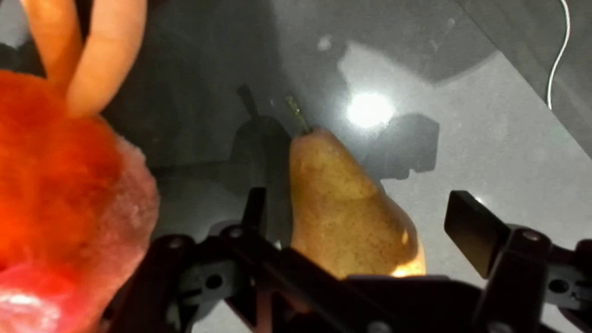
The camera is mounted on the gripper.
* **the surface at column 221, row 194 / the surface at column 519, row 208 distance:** 22 centimetres
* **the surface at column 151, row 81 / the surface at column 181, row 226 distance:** 7 centimetres
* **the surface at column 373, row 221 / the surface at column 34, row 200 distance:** 11 centimetres
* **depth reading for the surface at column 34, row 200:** 9 centimetres
